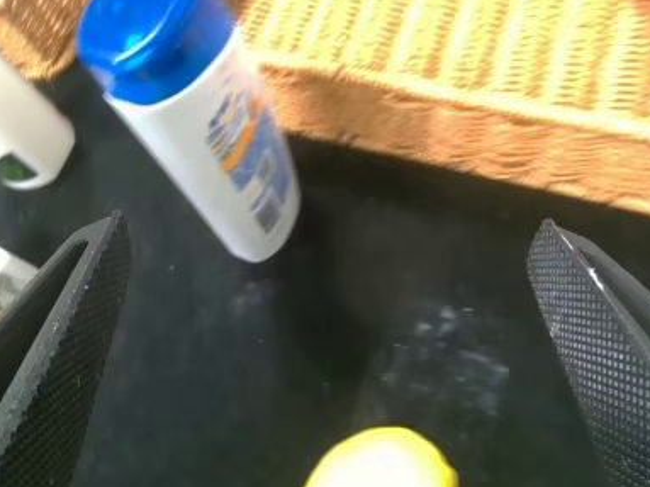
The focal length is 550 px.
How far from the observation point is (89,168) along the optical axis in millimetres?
341

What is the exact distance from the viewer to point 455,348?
0.270m

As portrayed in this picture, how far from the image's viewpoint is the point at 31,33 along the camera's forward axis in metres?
0.342

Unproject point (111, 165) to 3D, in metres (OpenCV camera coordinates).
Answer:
(-0.134, -0.049, 0.339)

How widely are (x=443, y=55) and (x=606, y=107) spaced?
92 millimetres

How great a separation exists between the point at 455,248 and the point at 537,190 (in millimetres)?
53

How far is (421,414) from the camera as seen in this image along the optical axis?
0.854ft

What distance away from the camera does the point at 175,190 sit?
1.068ft

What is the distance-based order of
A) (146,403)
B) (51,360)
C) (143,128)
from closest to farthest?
(51,360) < (143,128) < (146,403)

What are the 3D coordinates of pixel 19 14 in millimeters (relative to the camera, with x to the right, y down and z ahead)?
(-187, -141, 328)

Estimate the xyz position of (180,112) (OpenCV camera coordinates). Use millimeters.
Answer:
(-48, -43, 182)

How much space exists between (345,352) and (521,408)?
3.35 inches

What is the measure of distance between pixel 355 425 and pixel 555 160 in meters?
0.157

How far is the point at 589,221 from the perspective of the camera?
0.934 feet

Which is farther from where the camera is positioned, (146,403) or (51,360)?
(146,403)

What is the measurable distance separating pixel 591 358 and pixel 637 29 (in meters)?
0.283

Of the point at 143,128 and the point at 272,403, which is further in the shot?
the point at 272,403

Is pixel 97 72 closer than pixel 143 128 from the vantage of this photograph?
Yes

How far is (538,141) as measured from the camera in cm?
25.8

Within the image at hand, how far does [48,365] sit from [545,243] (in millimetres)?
101

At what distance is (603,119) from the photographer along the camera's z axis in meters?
0.235

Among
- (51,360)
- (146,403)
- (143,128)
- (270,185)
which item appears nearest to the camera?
(51,360)

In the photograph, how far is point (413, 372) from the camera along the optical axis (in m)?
0.268
